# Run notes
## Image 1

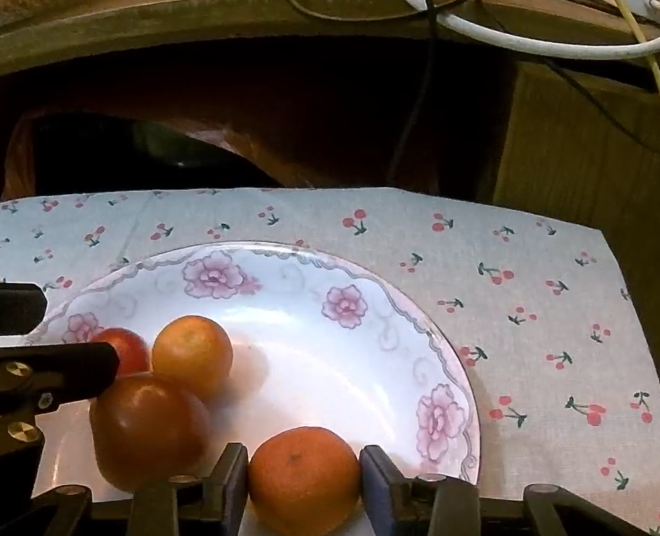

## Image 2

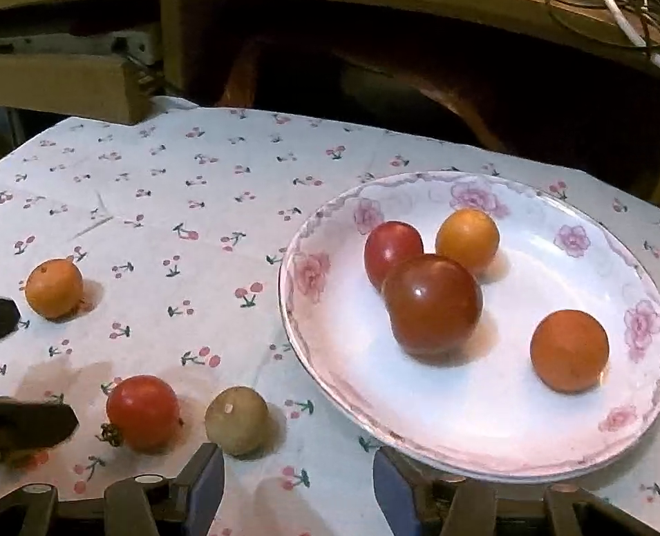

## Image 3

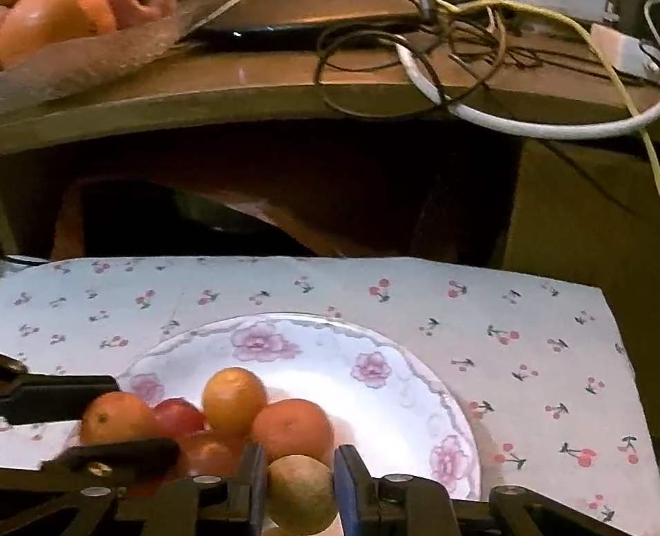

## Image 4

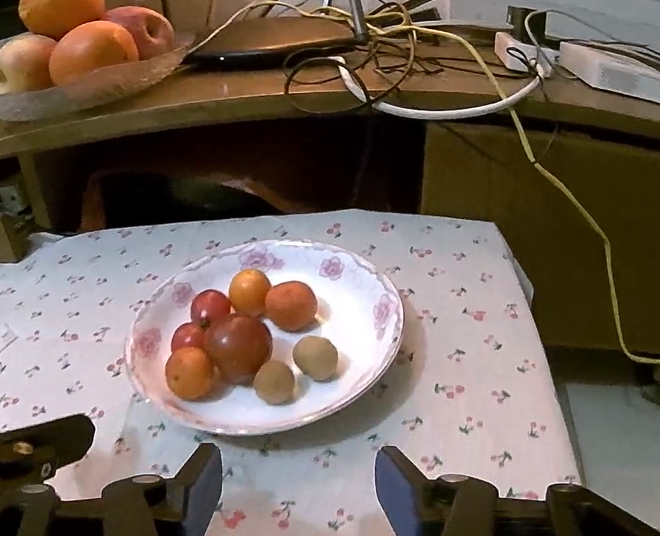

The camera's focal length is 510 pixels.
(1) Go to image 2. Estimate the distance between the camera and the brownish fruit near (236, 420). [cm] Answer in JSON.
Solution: {"answer_cm": 17.7}
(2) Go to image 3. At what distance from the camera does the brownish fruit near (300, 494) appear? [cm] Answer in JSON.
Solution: {"answer_cm": 12.4}
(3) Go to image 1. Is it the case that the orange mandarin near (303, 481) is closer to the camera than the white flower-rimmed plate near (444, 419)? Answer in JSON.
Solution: {"answer": true}
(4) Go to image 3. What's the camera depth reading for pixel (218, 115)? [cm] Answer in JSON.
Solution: {"answer_cm": 28.7}
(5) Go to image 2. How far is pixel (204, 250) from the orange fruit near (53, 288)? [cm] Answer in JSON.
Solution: {"answer_cm": 8.4}
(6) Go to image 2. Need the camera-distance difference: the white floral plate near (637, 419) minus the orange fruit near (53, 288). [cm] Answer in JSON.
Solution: {"answer_cm": -6.1}
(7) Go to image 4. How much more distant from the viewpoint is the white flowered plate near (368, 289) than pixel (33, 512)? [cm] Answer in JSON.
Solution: {"answer_cm": 28.6}
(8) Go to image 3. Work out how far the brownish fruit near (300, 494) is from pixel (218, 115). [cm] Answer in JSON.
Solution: {"answer_cm": 22.8}
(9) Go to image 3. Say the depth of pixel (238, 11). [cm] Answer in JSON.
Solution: {"answer_cm": 40.6}
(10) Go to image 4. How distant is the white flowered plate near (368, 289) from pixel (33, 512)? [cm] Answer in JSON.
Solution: {"answer_cm": 29.7}
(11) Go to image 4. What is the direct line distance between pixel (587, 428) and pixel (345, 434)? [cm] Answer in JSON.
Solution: {"answer_cm": 46.2}
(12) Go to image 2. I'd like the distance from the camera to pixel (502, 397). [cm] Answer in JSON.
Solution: {"answer_cm": 20.1}
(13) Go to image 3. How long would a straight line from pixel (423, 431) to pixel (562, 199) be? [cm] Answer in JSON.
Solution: {"answer_cm": 17.2}
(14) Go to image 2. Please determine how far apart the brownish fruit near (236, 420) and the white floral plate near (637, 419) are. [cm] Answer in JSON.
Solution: {"answer_cm": 15.3}
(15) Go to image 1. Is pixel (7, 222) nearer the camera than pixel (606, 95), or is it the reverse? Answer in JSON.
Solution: {"answer": "pixel (606, 95)"}
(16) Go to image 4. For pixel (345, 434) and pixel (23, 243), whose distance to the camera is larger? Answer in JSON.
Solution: {"answer": "pixel (23, 243)"}
